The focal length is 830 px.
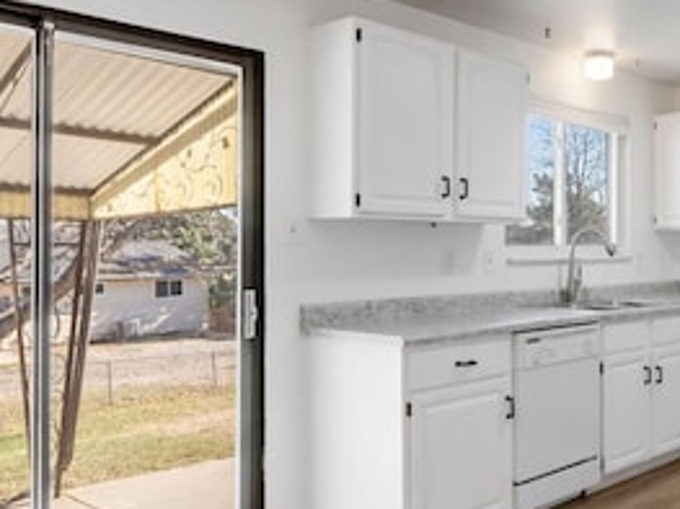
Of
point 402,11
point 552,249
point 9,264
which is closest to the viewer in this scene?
point 9,264

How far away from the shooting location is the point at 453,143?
379cm

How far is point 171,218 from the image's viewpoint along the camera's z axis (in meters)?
3.50

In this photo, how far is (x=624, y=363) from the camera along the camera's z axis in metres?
4.16

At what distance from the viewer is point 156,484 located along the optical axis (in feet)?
12.0

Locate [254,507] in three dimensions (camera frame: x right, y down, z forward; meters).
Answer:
(-0.32, 1.04, 3.60)

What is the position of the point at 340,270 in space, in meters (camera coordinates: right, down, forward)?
(0.02, 0.07, 3.82)

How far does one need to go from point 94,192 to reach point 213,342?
741 mm

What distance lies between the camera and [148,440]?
3567 mm

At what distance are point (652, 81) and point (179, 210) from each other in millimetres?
3468

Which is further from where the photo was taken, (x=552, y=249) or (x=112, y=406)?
(x=552, y=249)

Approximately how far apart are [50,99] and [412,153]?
4.51 feet

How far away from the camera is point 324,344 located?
362cm

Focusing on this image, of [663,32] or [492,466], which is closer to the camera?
[492,466]

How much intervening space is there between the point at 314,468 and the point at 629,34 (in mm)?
2746

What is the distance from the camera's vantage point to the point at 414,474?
3245mm

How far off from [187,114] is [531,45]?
2.06 meters

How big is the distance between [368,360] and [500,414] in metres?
0.65

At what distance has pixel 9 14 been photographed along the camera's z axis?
120 inches

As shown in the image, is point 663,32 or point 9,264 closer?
point 9,264

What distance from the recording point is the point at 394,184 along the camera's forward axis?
11.8 feet

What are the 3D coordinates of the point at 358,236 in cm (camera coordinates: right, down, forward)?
(10, -8, 388)

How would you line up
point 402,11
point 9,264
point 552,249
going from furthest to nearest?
point 552,249 → point 402,11 → point 9,264
